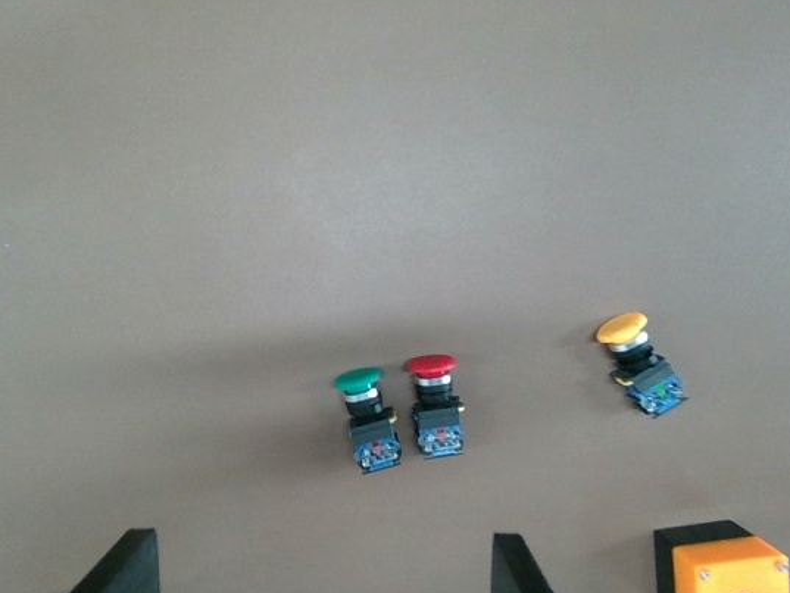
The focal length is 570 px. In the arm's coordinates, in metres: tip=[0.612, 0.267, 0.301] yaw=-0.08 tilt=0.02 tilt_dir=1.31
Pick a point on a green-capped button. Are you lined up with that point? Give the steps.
Green-capped button: pixel (356, 381)
Where the gripper would land: (349, 383)
Error right in the picture ≈ 0.005 m
Error up in the picture ≈ 0.001 m
Picture right, in the arm's axes = (cos(yaw), sin(yaw)) = (cos(-0.08), sin(-0.08)) = (0.997, -0.080)
Picture up, in the arm's axes = (-sin(yaw), cos(yaw)) = (0.080, 0.997)
Move = error right * picture right + error up * picture up = 0.005 * (0.997, -0.080) + 0.001 * (0.080, 0.997) = (0.005, 0.001) m
Goal = tip + move = (0.612, 0.267) + (0.005, 0.001) = (0.617, 0.268) m
Length of the move = sqrt(0.005^2 + 0.001^2) = 0.005 m
Lined up (within 0.02 m)? 0.005 < 0.02, so yes
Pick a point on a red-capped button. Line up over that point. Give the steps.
Red-capped button: pixel (425, 367)
Where the gripper would land: (349, 383)
Error right in the picture ≈ 0.059 m
Error up in the picture ≈ 0.012 m
Picture right, in the arm's axes = (cos(yaw), sin(yaw)) = (cos(-0.08), sin(-0.08)) = (0.997, -0.080)
Picture up, in the arm's axes = (-sin(yaw), cos(yaw)) = (0.080, 0.997)
Move = error right * picture right + error up * picture up = 0.059 * (0.997, -0.080) + 0.012 * (0.080, 0.997) = (0.060, 0.007) m
Goal = tip + move = (0.612, 0.267) + (0.060, 0.007) = (0.672, 0.274) m
Length of the move = sqrt(0.060^2 + 0.007^2) = 0.060 m
Lined up to begin with (within 0.02 m)? 0.060 >= 0.02, so no
